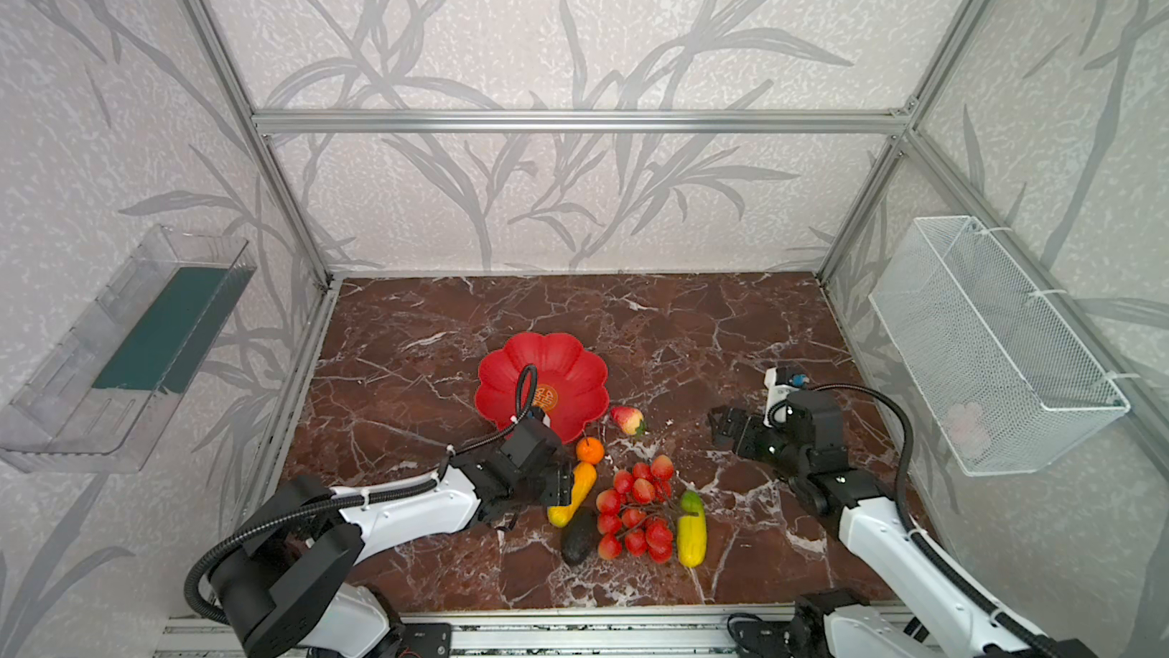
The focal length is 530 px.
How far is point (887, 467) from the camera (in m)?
0.944
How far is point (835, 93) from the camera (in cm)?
95.5
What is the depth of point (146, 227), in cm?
74.4
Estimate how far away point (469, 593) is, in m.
0.809
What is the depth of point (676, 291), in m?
1.215
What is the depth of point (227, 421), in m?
0.930
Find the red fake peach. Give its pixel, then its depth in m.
(631, 420), 0.949 m
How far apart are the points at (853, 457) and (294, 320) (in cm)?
116.3
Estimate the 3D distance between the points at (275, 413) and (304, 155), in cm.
51.5
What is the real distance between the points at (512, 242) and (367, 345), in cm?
39.0
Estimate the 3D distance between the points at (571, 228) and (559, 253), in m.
0.076
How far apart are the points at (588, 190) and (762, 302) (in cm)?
47.3
